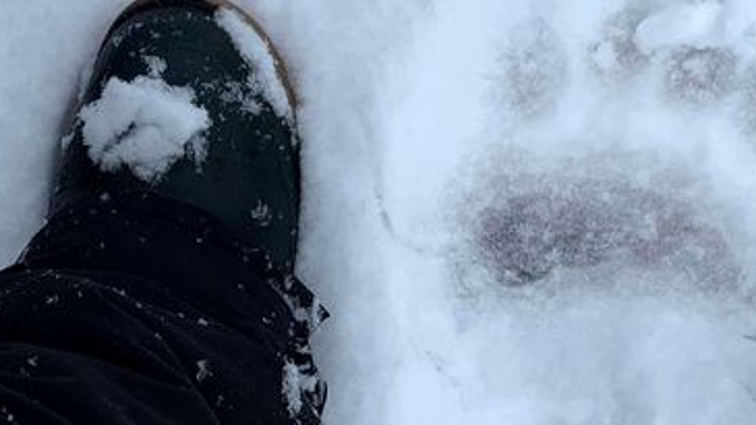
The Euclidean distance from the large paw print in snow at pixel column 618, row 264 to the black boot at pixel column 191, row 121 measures 21.4 centimeters.
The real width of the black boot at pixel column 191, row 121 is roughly 12.4 centimeters.
